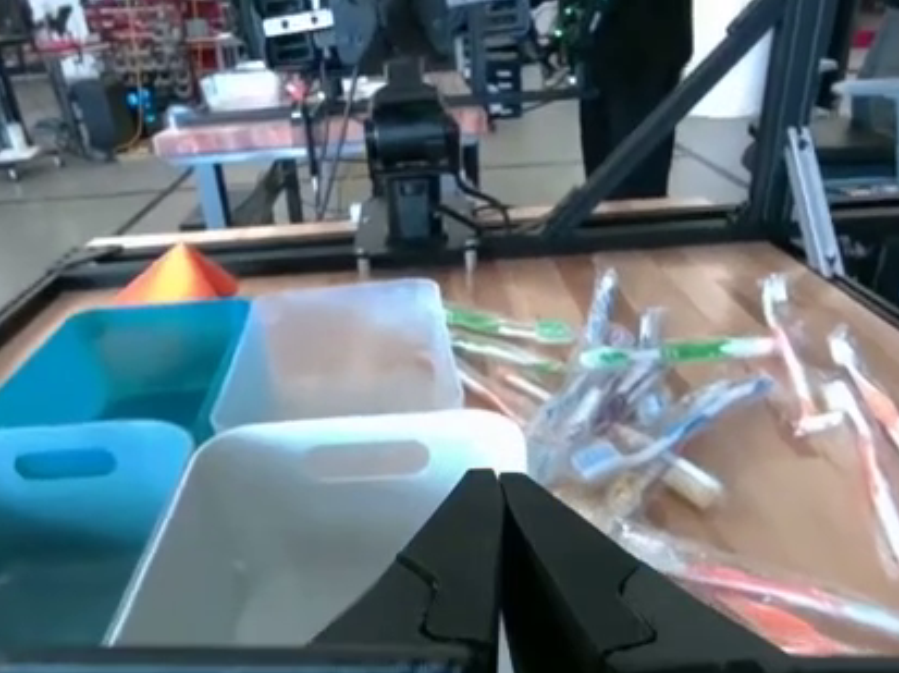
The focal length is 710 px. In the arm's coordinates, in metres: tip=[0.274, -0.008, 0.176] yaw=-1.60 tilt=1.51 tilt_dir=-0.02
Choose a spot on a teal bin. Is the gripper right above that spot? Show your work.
Teal bin: pixel (22, 508)
Spot straight below the gripper: below the image
Error right in the image ≈ -0.218 m
Error up in the image ≈ 0.192 m
Image right, in the arm's axes = (cos(yaw), sin(yaw)) = (cos(-1.60), sin(-1.60)) = (-0.029, -1.000)
Image up, in the arm's axes = (-sin(yaw), cos(yaw)) = (1.000, -0.029)
Move = error right · image right + error up · image up = -0.218 · (-0.029, -1.000) + 0.192 · (1.000, -0.029) = (0.198, 0.212) m
Goal = tip + move = (0.274, -0.008) + (0.198, 0.212) = (0.472, 0.204) m
Length of the move = √(0.198² + 0.212²) = 0.290 m
Lined up (within 0.02 m)? 0.290 ≥ 0.02, so no
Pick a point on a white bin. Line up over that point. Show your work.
White bin: pixel (347, 353)
Spot straight below the gripper: below the image
Error right in the image ≈ -0.087 m
Error up in the image ≈ 0.401 m
Image right, in the arm's axes = (cos(yaw), sin(yaw)) = (cos(-1.60), sin(-1.60)) = (-0.029, -1.000)
Image up, in the arm's axes = (-sin(yaw), cos(yaw)) = (1.000, -0.029)
Move = error right · image right + error up · image up = -0.087 · (-0.029, -1.000) + 0.401 · (1.000, -0.029) = (0.404, 0.075) m
Goal = tip + move = (0.274, -0.008) + (0.404, 0.075) = (0.678, 0.067) m
Length of the move = √(0.404² + 0.075²) = 0.411 m
Lined up already (within 0.02 m)? 0.411 ≥ 0.02, so no
